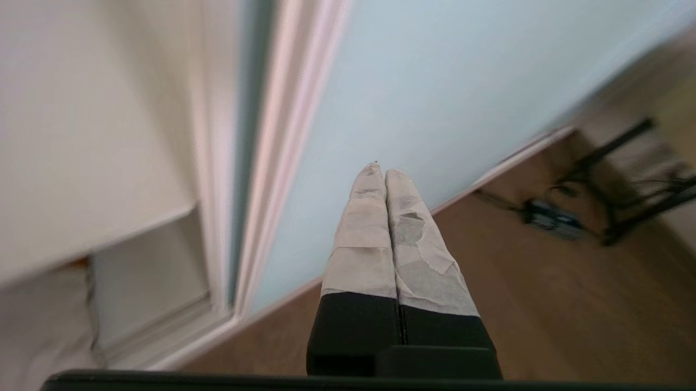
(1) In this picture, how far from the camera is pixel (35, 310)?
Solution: roughly 0.60 m
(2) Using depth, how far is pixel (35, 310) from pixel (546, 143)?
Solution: roughly 1.84 m
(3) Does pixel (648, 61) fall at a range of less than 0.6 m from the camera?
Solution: no
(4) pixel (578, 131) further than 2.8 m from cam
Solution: no
